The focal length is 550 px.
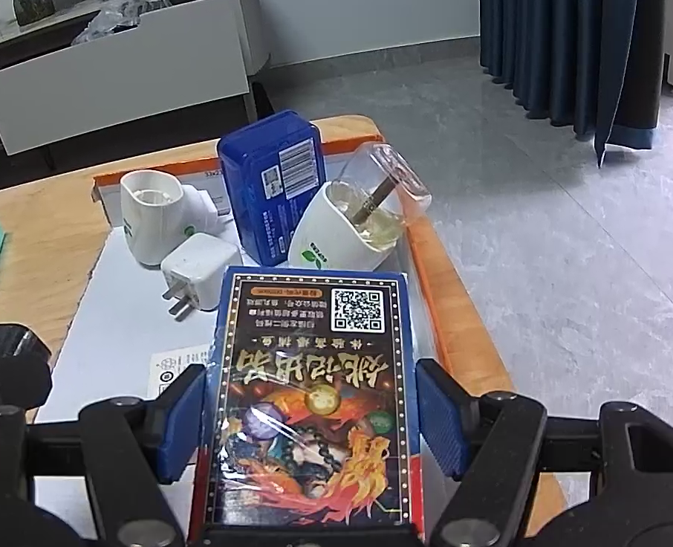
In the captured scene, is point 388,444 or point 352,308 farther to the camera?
point 352,308

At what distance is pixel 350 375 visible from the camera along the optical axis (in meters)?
0.136

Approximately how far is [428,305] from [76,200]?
14.74 inches

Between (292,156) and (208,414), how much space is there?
228 millimetres

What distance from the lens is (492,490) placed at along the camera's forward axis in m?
0.069

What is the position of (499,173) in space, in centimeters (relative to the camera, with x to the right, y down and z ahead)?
(36.0, -21.6, 116.9)

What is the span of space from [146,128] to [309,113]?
1.568ft

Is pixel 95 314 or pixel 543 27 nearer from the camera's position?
pixel 95 314

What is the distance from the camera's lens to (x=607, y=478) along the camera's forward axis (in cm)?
6.8

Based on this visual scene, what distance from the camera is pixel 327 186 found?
1.025 ft

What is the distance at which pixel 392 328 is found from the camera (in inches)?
5.73

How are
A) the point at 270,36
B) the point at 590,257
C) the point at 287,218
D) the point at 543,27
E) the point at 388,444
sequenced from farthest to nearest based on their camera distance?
1. the point at 270,36
2. the point at 543,27
3. the point at 590,257
4. the point at 287,218
5. the point at 388,444

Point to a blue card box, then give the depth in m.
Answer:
[314,389], 0.133 m

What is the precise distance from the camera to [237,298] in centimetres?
15.0

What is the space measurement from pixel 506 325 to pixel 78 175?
2.091 feet

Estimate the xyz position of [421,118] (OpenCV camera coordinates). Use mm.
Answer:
(227, -406, 1414)

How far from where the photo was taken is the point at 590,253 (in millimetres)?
930

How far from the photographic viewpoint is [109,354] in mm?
322
